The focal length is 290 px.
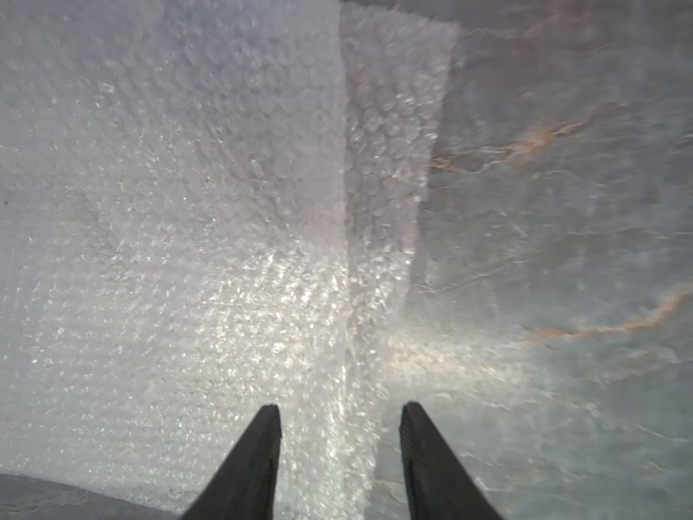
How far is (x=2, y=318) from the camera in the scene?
0.173 meters

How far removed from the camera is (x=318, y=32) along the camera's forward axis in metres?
0.138

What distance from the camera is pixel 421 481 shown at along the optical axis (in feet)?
0.251

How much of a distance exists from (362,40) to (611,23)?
4.51 inches

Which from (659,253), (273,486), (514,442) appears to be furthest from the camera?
(514,442)

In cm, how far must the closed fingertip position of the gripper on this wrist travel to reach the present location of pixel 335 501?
15.0

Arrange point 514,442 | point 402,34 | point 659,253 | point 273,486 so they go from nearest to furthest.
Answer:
point 273,486 < point 402,34 < point 659,253 < point 514,442

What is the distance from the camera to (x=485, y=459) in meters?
0.191

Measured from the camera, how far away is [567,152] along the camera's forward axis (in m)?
0.151

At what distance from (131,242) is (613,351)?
281mm

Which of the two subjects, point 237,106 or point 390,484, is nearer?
point 237,106

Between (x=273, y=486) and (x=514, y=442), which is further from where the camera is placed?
(x=514, y=442)

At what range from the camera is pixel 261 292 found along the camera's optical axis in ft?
0.545

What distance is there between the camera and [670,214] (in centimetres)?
15.6

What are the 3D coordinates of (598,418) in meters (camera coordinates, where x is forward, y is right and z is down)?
(0.182, 0.150, 0.089)

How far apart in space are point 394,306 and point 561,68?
136 mm

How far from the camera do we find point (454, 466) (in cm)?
7.0

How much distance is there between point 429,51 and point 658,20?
0.103m

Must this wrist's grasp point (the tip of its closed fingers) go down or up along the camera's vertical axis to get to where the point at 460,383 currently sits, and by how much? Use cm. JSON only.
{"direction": "down", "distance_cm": 2.0}

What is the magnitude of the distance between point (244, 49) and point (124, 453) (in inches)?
9.84

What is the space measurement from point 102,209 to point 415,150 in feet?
0.576

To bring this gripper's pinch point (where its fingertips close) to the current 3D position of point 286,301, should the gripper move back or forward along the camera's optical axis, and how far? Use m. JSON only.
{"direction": "forward", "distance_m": 0.073}

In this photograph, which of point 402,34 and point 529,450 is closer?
point 402,34

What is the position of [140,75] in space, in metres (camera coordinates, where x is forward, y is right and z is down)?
(0.141, -0.104, -0.087)

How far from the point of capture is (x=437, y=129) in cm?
14.9

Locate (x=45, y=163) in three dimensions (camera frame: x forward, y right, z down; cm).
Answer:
(15.1, -16.6, -5.0)

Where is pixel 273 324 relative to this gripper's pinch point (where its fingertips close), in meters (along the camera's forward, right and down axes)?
(0.075, -0.039, -0.014)
